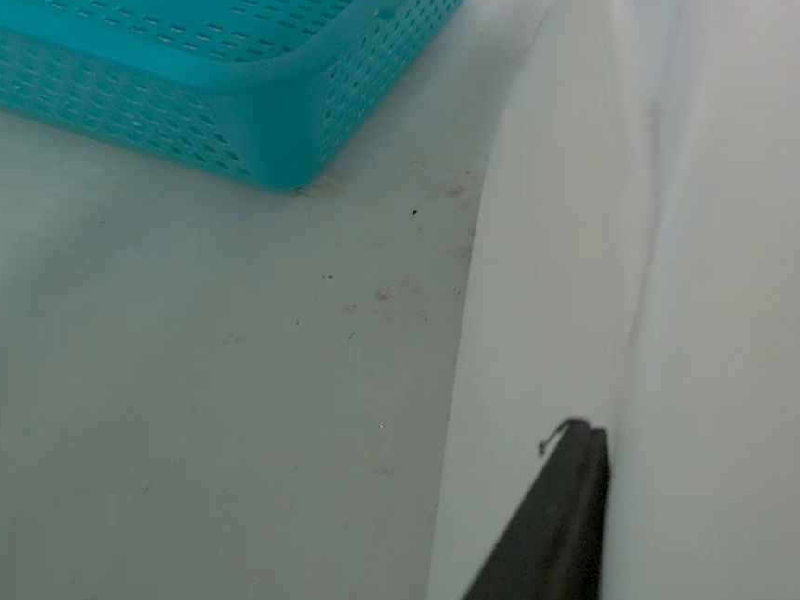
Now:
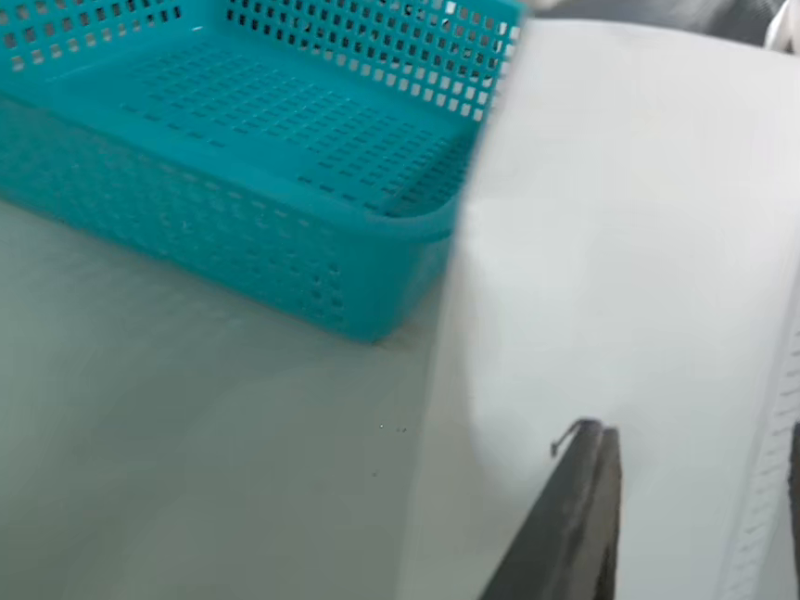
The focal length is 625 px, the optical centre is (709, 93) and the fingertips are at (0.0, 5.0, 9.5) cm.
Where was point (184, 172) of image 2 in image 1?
[10, 36]
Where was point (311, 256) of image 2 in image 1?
[181, 110]
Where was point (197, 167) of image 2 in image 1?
[25, 30]
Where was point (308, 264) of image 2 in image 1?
[182, 119]
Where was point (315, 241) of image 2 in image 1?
[175, 96]
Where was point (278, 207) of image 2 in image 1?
[118, 67]
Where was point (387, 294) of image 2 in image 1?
[284, 144]
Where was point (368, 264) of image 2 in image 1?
[244, 114]
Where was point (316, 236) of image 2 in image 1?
[173, 92]
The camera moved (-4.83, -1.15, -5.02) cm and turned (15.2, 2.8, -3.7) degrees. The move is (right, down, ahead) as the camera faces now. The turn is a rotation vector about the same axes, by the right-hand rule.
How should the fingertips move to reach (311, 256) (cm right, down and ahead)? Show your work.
In image 1: (181, 110)
Lens distortion: small
With the camera's turn undone = (181, 110) rotated by (-15.2, -2.8, 3.7) degrees = (99, 247)
Parallax in x = 99 - 311 = -212 px
Pixels from centre = 99 - 709 = -610 px
Depth = (focal length * move right - pixels from centre * move ahead) / parallax = (625 * (-4.83) - (-610) * (-5.02)) / (-212) = (-3018.75 - 3062.2) / (-212) = -6080.95 / (-212) = 28.7 cm
Right of the camera ≈ -18.3 cm
Down from the camera ≈ 7.0 cm
From the fingertips = (right, down, depth) - fingertips = (-18.3, 7.0, 28.7) - (0.0, 5.0, 9.5) = (-18.3, 2.0, 19.2) cm
Between the fingers? no
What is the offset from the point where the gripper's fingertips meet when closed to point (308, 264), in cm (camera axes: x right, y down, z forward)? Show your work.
In image 1: (182, 119)
Lens distortion: small
With the camera's turn undone = (182, 119) rotated by (-15.2, -2.8, 3.7) degrees = (97, 257)
Parallax in x = 97 - 308 = -211 px
Pixels from centre = 97 - 709 = -612 px
Depth = (focal length * move right - pixels from centre * move ahead) / parallax = (625 * (-4.83) - (-612) * (-5.02)) / (-211) = (-3018.75 - 3072.24) / (-211) = -6090.99 / (-211) = 28.9 cm
Right of the camera ≈ -18.6 cm
Down from the camera ≈ 7.4 cm
From the fingertips = (right, down, depth) - fingertips = (-18.6, 7.4, 28.9) - (0.0, 5.0, 9.5) = (-18.6, 2.4, 19.4) cm
Between the fingers? no
